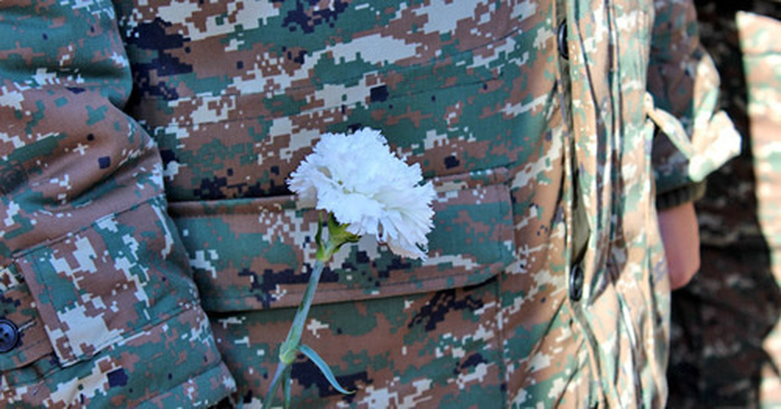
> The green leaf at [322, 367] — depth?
51.3 cm.
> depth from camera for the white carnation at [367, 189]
49.7 cm.
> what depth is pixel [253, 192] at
64.0 cm.
